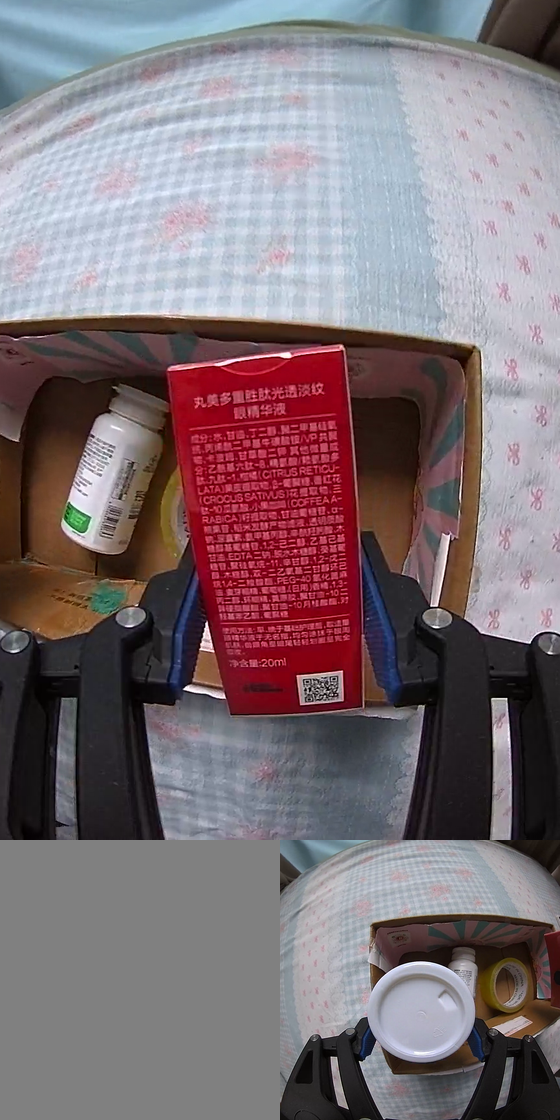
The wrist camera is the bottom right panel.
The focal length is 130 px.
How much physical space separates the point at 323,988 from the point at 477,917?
0.295 metres

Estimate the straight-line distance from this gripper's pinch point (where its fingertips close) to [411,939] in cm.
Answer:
9.3

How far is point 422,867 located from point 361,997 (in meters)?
0.335

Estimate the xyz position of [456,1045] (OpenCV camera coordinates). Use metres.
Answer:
(0.022, 0.041, 0.074)

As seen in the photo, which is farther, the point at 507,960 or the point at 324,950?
the point at 324,950

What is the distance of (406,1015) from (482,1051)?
51mm

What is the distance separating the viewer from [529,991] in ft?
0.717

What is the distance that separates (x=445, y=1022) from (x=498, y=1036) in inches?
1.45

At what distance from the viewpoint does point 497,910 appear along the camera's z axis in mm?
235

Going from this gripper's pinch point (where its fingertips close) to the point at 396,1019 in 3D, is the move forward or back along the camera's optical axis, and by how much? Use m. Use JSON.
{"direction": "back", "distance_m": 0.055}

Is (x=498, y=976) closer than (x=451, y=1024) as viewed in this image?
No

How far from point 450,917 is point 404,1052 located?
0.140 m

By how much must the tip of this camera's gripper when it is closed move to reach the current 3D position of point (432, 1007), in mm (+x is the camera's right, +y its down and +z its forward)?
(6, -12, -56)

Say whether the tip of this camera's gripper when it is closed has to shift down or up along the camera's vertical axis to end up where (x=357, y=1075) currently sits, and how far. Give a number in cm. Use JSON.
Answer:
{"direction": "down", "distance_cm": 1.7}

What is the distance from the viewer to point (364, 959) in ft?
0.738

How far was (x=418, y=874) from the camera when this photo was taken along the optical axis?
0.243 m

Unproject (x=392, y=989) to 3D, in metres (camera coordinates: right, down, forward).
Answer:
(-0.016, 0.006, 0.077)

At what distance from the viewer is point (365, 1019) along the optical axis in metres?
0.091

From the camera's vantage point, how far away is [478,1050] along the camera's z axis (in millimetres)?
67

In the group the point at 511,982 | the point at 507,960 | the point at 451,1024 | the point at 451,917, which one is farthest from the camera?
the point at 511,982

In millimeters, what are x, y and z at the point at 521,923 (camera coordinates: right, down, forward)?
(149, -81, 138)

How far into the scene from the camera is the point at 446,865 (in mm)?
246

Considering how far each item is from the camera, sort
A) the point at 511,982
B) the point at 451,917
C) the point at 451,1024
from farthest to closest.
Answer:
1. the point at 511,982
2. the point at 451,917
3. the point at 451,1024

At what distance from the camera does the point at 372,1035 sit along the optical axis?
3.37 inches

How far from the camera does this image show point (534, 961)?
210mm

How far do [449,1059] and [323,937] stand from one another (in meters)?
0.328

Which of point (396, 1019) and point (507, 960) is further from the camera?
point (507, 960)
